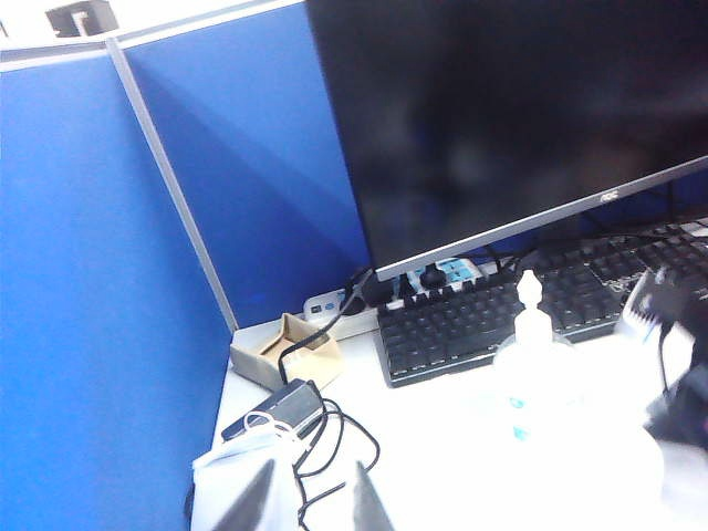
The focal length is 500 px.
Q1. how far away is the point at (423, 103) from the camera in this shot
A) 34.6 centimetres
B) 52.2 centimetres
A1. B

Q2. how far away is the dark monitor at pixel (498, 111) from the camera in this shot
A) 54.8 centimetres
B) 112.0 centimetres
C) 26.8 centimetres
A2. A

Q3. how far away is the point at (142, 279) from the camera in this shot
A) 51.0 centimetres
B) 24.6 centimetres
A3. A

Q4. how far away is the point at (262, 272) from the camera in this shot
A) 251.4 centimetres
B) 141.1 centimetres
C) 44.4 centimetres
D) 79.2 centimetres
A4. D

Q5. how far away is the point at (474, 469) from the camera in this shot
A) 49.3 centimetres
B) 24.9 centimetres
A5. A

